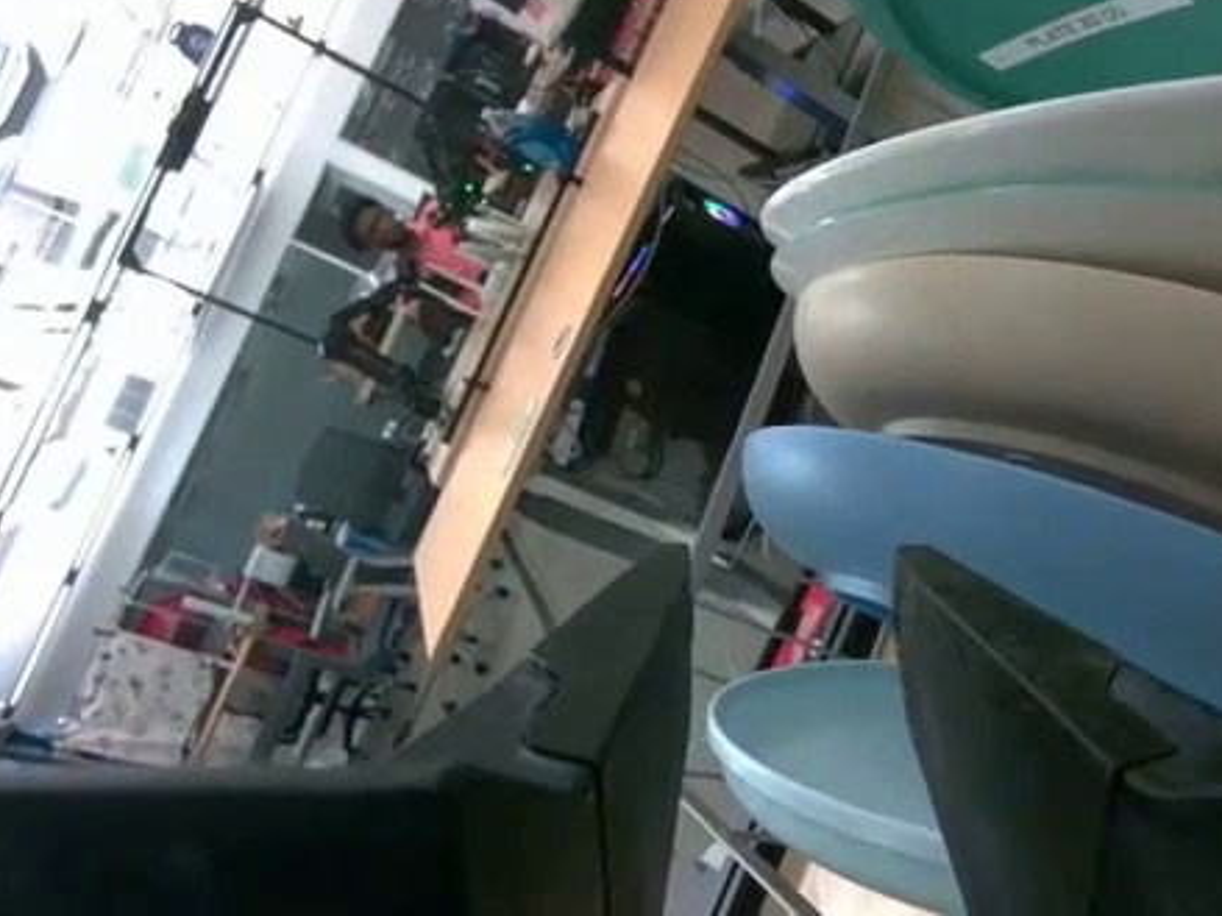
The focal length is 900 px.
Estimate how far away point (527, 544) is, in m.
4.032
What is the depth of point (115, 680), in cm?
385.4
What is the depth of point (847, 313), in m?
0.254
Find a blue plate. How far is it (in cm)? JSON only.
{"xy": [1209, 611], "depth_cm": 18.4}
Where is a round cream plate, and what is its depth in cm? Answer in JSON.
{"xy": [1139, 377], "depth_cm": 20.1}
